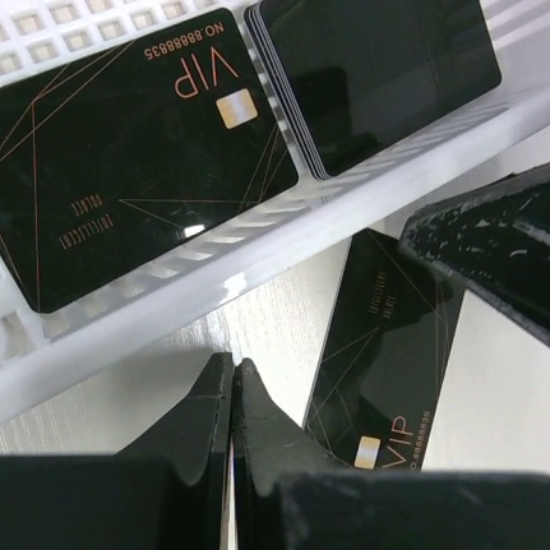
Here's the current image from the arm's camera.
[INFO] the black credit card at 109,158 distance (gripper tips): 0.069 m
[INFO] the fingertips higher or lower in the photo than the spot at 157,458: higher
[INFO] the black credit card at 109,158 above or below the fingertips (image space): above
